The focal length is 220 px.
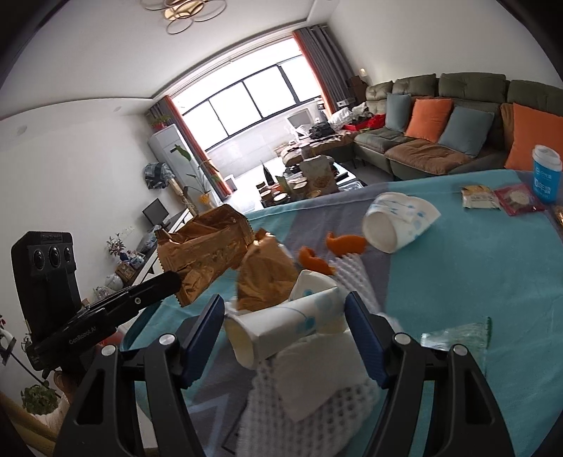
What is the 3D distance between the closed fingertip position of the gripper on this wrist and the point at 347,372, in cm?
7.1

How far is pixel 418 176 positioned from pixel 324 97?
8.619 ft

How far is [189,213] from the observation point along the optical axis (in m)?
2.867

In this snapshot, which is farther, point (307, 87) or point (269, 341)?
point (307, 87)

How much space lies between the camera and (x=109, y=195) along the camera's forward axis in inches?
71.03

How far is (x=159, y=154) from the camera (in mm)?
2811

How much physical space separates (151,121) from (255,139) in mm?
2292

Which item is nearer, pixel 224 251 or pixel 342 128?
pixel 224 251

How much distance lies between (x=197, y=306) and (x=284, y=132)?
4.713 m

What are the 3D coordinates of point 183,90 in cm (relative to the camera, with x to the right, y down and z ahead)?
(-180.2, -274.2, 284.1)

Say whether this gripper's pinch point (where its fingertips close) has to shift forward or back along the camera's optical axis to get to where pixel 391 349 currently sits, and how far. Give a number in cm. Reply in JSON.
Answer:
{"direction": "back", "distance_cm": 5.7}

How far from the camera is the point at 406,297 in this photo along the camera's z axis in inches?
6.82

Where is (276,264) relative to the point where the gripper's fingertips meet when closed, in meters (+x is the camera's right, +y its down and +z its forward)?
(-0.008, -0.016, 0.083)

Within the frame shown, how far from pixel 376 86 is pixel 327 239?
2764 mm

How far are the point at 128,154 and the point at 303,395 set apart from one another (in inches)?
131.54

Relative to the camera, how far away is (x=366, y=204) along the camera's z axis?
313 mm

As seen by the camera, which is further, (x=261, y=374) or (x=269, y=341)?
(x=261, y=374)

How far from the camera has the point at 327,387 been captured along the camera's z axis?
0.130m

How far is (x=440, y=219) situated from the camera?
0.720 ft

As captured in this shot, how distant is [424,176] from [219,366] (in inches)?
52.30

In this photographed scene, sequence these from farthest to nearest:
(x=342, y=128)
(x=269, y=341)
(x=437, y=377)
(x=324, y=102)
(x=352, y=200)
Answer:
(x=324, y=102) → (x=342, y=128) → (x=352, y=200) → (x=269, y=341) → (x=437, y=377)

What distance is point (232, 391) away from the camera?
17.2cm

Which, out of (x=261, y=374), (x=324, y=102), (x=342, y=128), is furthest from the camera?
(x=324, y=102)

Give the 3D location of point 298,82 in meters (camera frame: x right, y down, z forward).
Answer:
(0.327, -3.459, 3.669)

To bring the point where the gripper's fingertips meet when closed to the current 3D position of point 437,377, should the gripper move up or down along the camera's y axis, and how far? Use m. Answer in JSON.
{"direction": "down", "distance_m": 0.020}

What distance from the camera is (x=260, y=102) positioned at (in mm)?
3930

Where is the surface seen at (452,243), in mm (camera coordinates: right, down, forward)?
(187, -1, 186)
